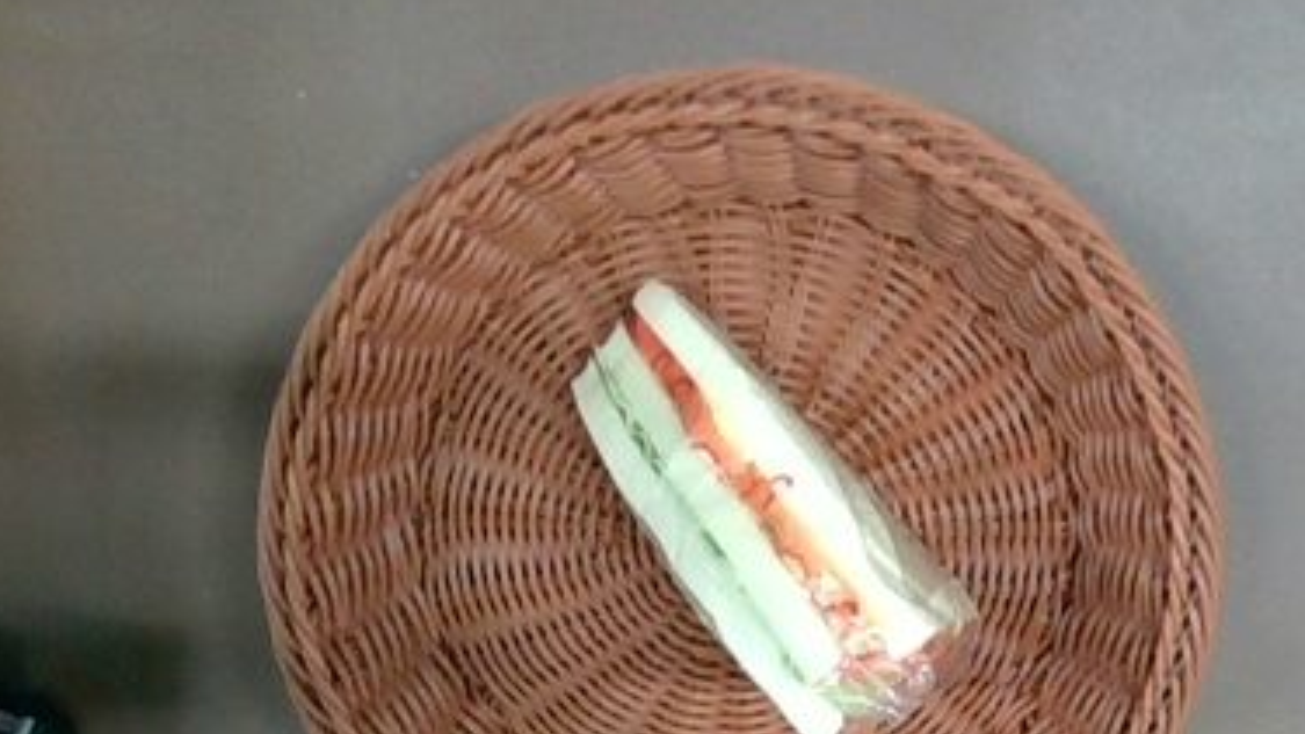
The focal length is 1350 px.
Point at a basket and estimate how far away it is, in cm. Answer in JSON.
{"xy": [394, 690], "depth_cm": 44.4}
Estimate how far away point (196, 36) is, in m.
0.426
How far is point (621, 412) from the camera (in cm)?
40.6
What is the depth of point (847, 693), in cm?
34.5
